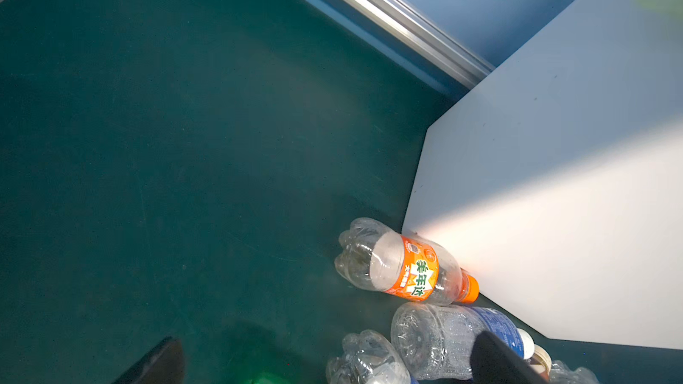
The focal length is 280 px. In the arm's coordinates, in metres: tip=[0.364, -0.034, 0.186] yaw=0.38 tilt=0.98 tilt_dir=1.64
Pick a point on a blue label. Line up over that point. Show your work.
Blue label: pixel (495, 320)
Spot straight below the gripper: (237, 328)
Gap right in the image ≈ 0.230 m
Gap up in the image ≈ 0.003 m
Image right, in the arm's axes = (cos(yaw), sin(yaw)) = (cos(0.38), sin(0.38)) = (0.929, 0.371)
Image up, in the arm's axes = (-sin(yaw), cos(yaw)) = (-0.371, 0.929)
Move = gap right × image right + gap up × image up = 0.230 × (0.929, 0.371) + 0.003 × (-0.371, 0.929) = (0.213, 0.088) m
Goal = tip + move = (0.364, -0.034) + (0.213, 0.088) = (0.577, 0.054) m
Length of the move = √(0.213² + 0.088²) = 0.230 m
Lined up to begin with (within 0.02 m)? 0.230 ≥ 0.02, so no
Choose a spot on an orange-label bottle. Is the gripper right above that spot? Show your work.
Orange-label bottle: pixel (413, 287)
Spot straight below the gripper: (237, 328)
Gap right in the image ≈ 0.143 m
Gap up in the image ≈ 0.029 m
Image right, in the arm's axes = (cos(yaw), sin(yaw)) = (cos(0.38), sin(0.38)) = (0.929, 0.371)
Image up, in the arm's axes = (-sin(yaw), cos(yaw)) = (-0.371, 0.929)
Move = gap right × image right + gap up × image up = 0.143 × (0.929, 0.371) + 0.029 × (-0.371, 0.929) = (0.122, 0.080) m
Goal = tip + move = (0.364, -0.034) + (0.122, 0.080) = (0.486, 0.046) m
Length of the move = √(0.122² + 0.080²) = 0.146 m
Lined up (within 0.02 m)? 0.146 ≥ 0.02, so no
